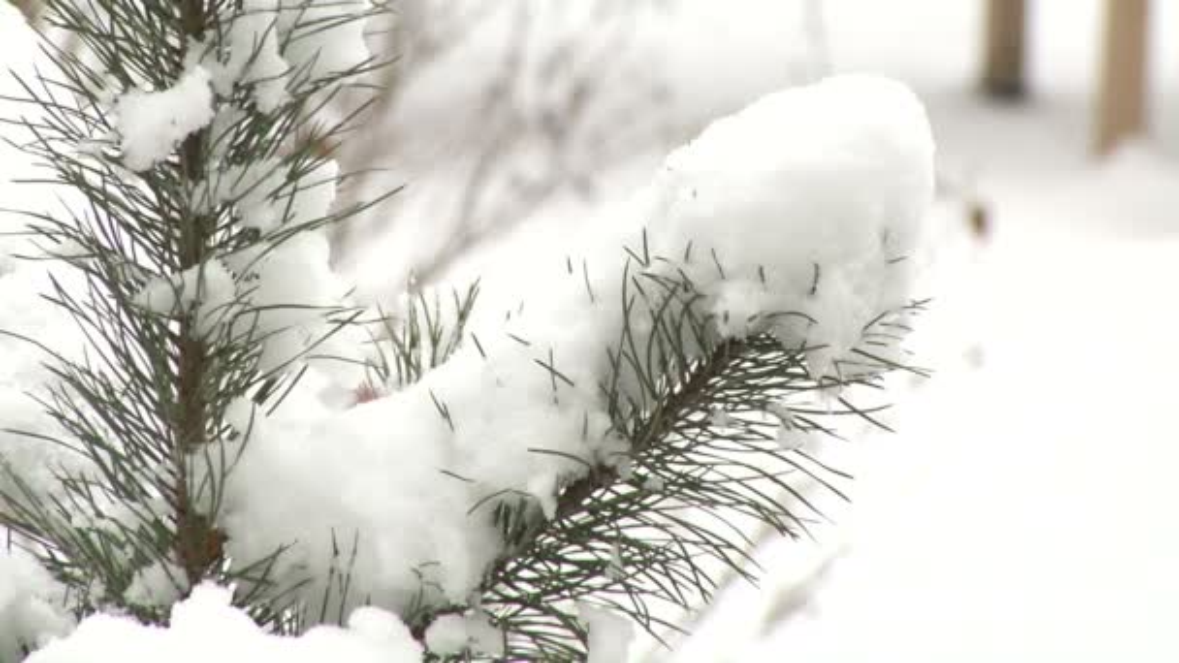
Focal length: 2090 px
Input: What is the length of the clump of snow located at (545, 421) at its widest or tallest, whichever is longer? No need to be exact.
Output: End to end, the clump of snow located at (545, 421) spans about 280 mm.
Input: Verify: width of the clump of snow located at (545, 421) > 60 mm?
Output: yes
